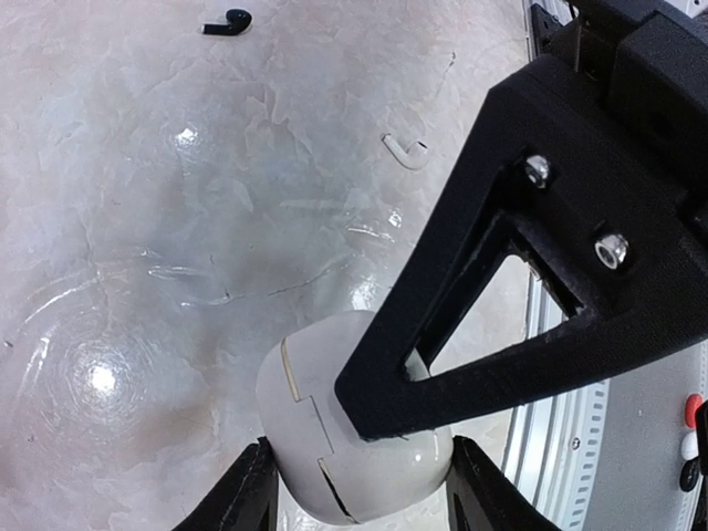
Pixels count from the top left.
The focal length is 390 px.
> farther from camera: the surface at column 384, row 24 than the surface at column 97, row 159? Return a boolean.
true
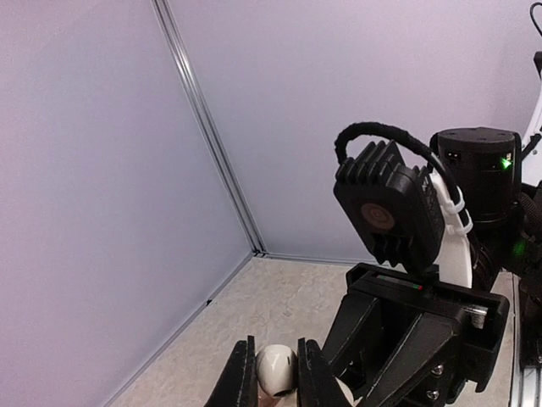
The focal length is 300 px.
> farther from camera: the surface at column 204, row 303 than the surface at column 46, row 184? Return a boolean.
true
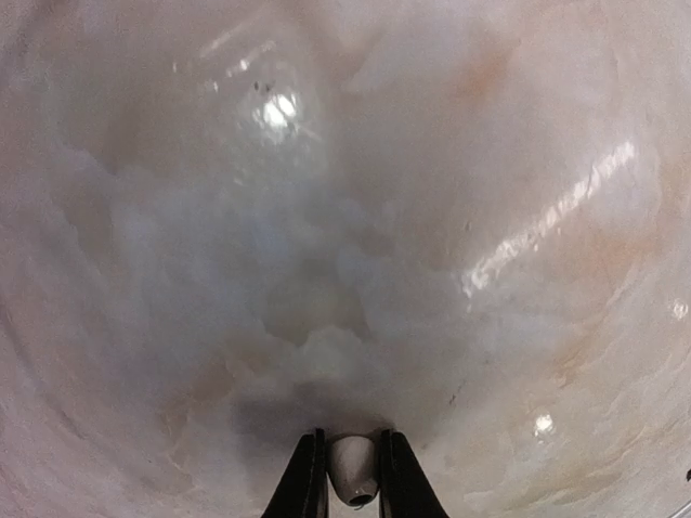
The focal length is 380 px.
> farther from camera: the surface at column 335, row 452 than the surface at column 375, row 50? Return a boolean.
true
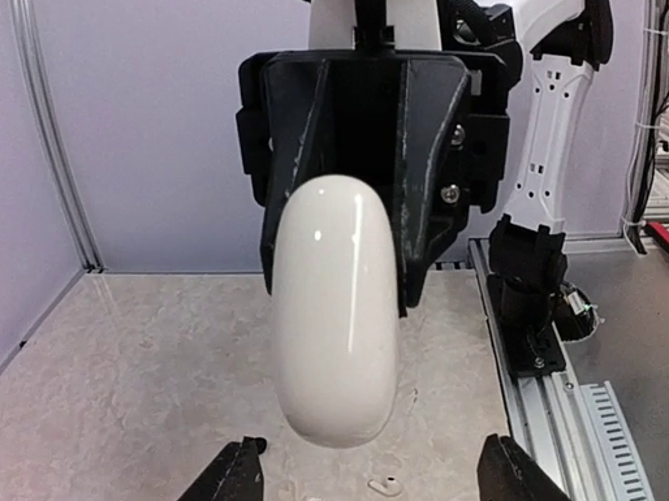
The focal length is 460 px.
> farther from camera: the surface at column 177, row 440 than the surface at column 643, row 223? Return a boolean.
false
